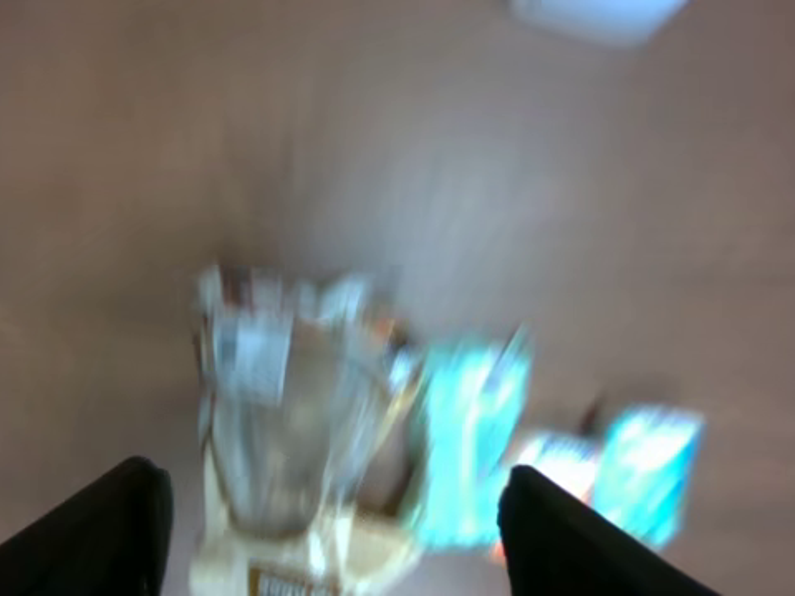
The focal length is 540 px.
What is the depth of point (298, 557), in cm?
30.4
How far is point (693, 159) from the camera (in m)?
0.344
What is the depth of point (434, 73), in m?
0.338
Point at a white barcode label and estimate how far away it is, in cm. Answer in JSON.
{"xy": [250, 336], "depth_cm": 31.2}
